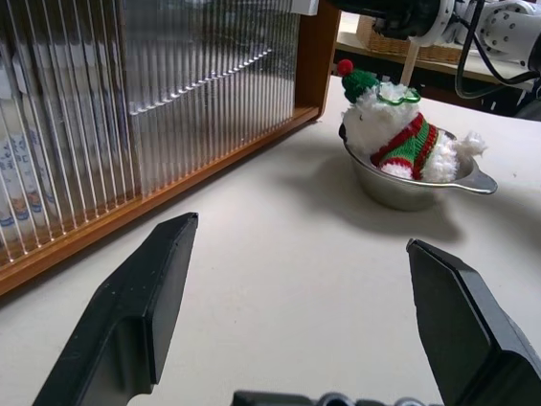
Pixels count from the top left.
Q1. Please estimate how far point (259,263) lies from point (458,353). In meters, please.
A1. Roughly 0.198 m.

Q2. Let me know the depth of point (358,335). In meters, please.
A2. I'd say 0.223 m.

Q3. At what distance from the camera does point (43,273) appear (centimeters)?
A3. About 24.2 cm.

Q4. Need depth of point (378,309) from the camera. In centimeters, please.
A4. Approximately 24.1 cm.

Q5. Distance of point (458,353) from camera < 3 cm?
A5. no

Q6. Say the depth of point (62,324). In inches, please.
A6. The depth is 8.4 in.

